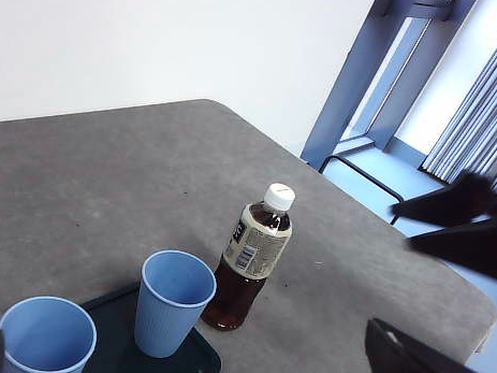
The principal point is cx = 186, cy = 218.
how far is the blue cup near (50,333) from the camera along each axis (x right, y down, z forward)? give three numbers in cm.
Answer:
(-13.0, 11.0, 46.8)
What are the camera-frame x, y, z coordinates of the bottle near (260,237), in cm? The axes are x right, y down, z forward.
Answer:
(8.3, 2.1, 54.8)
